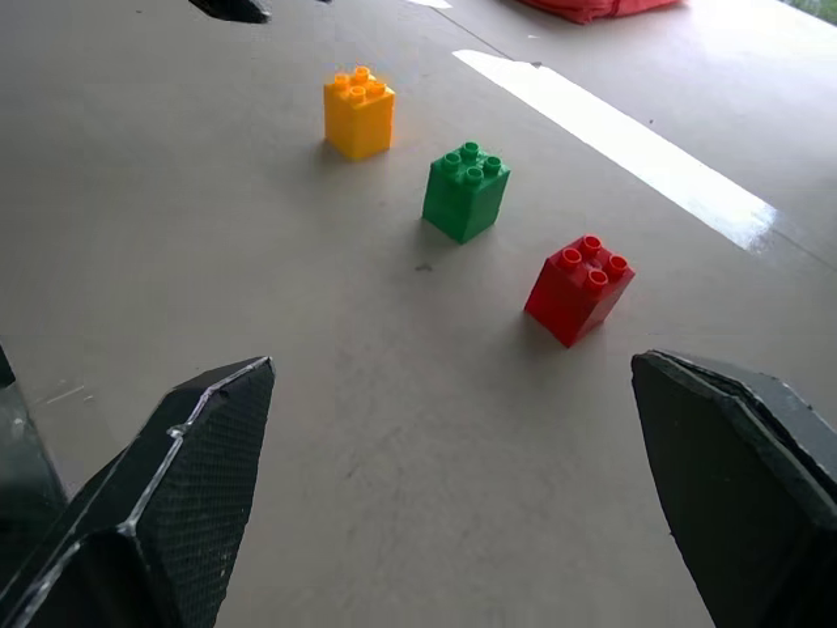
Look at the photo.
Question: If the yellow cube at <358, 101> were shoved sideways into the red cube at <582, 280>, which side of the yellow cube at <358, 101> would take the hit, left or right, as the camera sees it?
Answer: Right

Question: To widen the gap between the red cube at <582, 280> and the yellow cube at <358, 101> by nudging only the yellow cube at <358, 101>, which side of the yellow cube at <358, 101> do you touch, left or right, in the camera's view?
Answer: Right

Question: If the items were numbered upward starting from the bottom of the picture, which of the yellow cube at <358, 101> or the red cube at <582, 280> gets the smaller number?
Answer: The red cube

